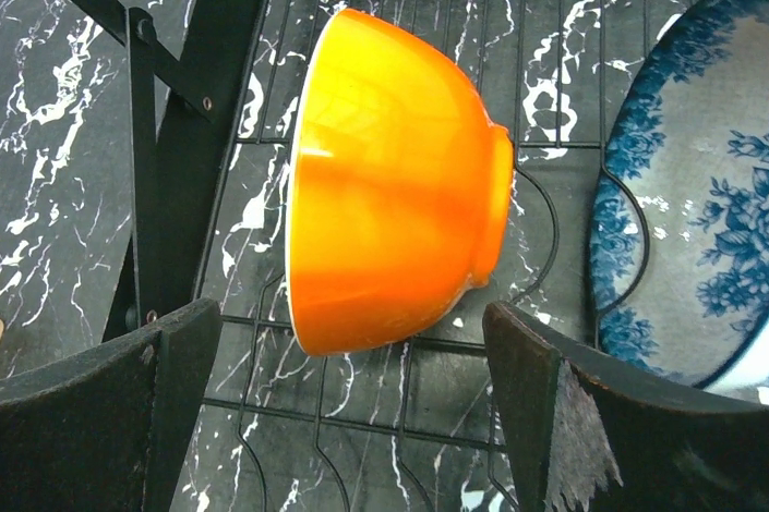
Input: Is the blue-patterned bowl at pixel 721,321 positioned on the right or on the left of the orange bowl at pixel 400,193, as seen in the image?
[a] right
[b] left
Output: [a]
Input: Vertically in the image, from the blue-patterned bowl at pixel 721,321 to the orange bowl at pixel 400,193: up or down?
[a] down
[b] up
Output: [b]
